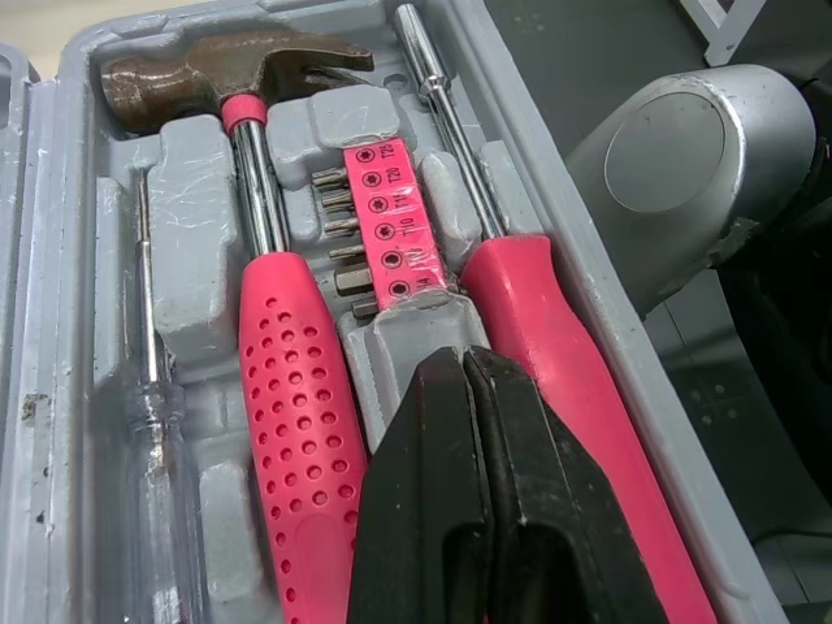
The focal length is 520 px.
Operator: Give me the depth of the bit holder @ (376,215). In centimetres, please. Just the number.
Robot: 12
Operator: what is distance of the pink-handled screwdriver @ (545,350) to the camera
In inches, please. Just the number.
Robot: 4
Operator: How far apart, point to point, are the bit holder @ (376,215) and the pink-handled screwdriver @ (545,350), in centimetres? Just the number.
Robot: 5
